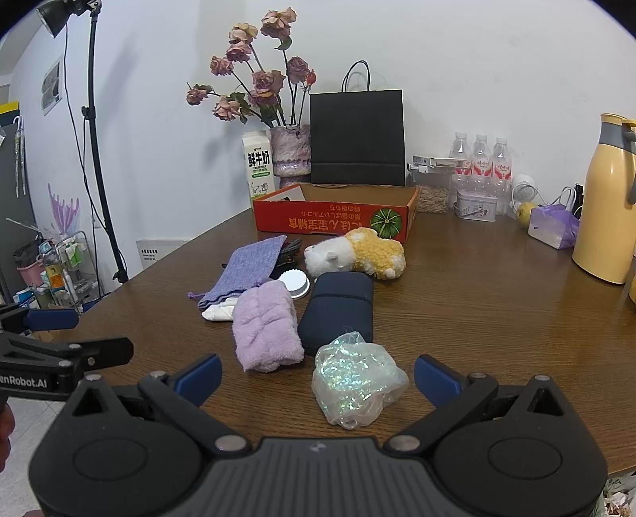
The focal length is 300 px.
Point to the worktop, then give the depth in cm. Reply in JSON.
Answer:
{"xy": [497, 310], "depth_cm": 31.3}

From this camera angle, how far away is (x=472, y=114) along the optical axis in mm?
632

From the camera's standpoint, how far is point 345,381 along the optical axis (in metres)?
0.179

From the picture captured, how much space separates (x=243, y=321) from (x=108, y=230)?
0.815m

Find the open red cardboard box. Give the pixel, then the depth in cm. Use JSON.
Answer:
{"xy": [338, 219], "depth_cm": 54.1}

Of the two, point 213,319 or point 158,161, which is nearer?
point 213,319

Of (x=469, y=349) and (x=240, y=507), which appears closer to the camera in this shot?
(x=240, y=507)

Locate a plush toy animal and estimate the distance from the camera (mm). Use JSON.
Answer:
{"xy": [358, 253], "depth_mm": 389}

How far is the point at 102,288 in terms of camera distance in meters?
1.535

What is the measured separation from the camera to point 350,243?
0.396 m

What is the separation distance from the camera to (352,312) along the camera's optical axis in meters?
0.288

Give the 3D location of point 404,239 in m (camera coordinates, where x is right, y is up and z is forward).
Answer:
(0.153, 0.087, 0.512)

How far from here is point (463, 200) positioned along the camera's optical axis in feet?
2.111

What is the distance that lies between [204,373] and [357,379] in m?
0.100

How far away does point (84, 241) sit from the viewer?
1.377 m

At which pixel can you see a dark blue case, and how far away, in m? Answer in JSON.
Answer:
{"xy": [338, 310], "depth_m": 0.289}

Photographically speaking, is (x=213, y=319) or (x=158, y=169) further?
(x=158, y=169)

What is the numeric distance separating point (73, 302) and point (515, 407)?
2.021m

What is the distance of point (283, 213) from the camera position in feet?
1.903

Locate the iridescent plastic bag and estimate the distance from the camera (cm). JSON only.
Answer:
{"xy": [358, 388], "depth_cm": 17.6}

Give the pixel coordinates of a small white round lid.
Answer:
(295, 282)

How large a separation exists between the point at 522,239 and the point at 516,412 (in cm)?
63.2

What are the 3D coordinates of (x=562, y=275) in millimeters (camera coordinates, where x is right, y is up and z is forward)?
(415, 21, 377)
